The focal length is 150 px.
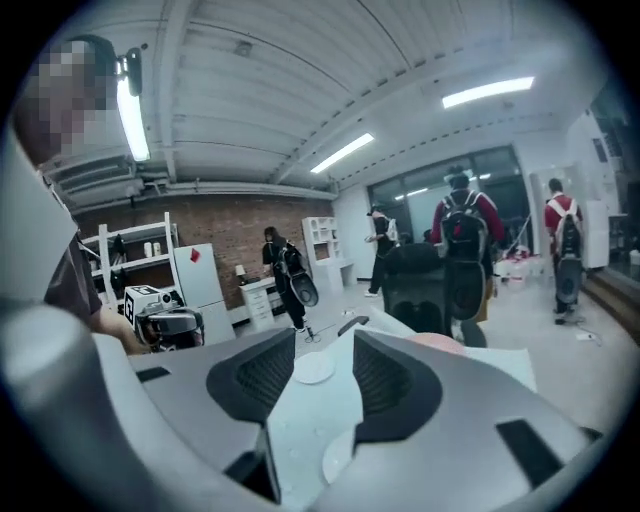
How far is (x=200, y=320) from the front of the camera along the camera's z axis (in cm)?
20.4

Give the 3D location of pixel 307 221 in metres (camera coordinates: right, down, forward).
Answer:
(-0.378, -0.848, 3.606)

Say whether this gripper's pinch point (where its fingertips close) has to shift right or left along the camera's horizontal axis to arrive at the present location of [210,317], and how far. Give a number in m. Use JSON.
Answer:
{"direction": "left", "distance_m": 1.598}

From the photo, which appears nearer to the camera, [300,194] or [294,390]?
[294,390]

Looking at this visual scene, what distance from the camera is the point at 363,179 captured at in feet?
11.97

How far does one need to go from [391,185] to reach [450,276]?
3.55 m

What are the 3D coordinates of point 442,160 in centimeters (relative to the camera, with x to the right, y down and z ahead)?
(263.1, -211.6, 247.9)

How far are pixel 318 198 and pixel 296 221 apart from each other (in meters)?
1.15

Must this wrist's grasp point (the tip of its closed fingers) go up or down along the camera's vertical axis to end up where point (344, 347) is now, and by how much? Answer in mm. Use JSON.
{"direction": "down", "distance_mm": 318}

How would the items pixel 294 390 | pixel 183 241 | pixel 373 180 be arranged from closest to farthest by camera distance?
pixel 294 390 → pixel 183 241 → pixel 373 180

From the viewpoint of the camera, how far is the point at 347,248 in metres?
4.44

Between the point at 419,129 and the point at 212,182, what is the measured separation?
373.0cm

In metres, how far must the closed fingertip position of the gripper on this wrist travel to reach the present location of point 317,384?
0.46

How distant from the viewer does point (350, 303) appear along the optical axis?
2.86 metres

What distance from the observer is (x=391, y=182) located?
3.49m

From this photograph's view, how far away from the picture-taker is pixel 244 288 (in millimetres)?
2357

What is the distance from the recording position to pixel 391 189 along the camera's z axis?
3540 mm

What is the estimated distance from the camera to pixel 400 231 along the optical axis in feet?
11.73

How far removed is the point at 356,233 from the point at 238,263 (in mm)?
3083

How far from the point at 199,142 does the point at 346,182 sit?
3.54 m

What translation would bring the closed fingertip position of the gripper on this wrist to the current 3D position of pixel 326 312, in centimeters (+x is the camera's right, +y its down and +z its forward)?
(6.9, 95.8, 251.6)

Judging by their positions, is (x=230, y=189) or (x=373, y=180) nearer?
(x=230, y=189)

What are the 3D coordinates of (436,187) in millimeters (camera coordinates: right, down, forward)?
(2538, -1544, 2746)

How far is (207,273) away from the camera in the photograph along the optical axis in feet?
6.04

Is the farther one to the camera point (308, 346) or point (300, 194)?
point (300, 194)

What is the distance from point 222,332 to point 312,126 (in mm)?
3310

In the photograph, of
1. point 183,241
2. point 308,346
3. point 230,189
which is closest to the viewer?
point 308,346
